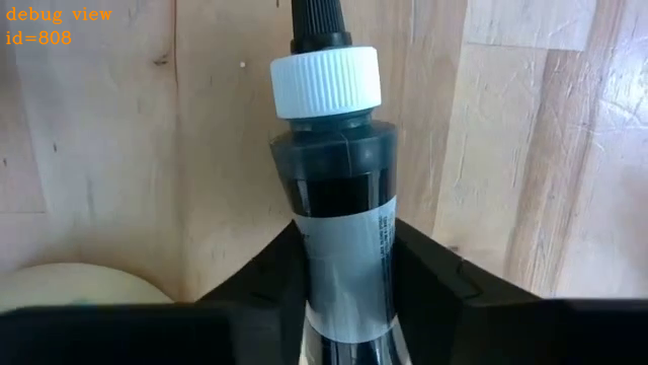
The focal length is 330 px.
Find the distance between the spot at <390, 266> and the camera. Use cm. The z-distance from the camera to the spot at <390, 266> is 8.9 centimetres.
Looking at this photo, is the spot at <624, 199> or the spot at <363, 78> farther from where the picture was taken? Of the pair the spot at <624, 199> and the spot at <363, 78>, the one farther out is the spot at <624, 199>.
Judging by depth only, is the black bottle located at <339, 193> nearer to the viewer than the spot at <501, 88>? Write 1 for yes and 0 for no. 1
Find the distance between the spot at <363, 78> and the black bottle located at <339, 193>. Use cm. The distance of the spot at <363, 78> from the black bottle located at <339, 193> is about 2.8 centimetres.
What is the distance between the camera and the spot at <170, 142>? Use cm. The spot at <170, 142> sits 11.0 centimetres from the camera.
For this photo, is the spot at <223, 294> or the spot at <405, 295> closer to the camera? When the spot at <223, 294> and the spot at <405, 295> are compared by distance to the camera, the closer is the spot at <223, 294>.
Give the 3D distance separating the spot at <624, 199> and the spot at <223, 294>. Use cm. The straight-line distance between the spot at <624, 199> and the spot at <223, 294> is 15.6 centimetres.
